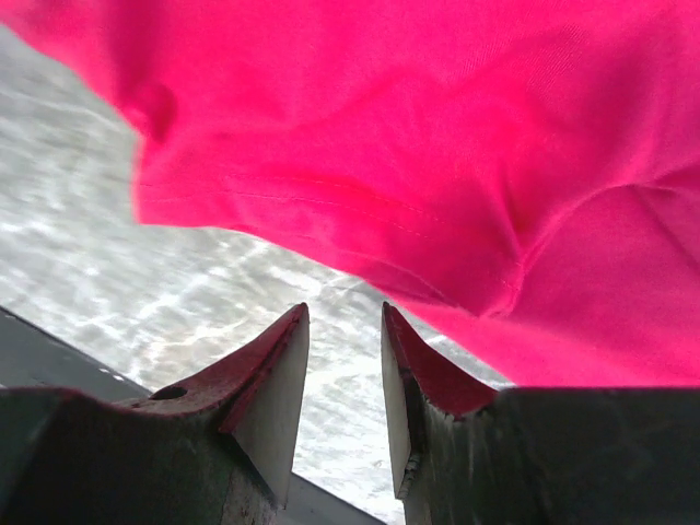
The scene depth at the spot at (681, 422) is 0.032 m.
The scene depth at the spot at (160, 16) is 0.130 m.
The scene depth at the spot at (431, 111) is 0.122 m.
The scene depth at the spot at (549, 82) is 0.105 m.
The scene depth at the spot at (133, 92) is 0.144 m.
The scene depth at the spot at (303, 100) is 0.130 m.
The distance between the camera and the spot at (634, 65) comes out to 0.096 m.
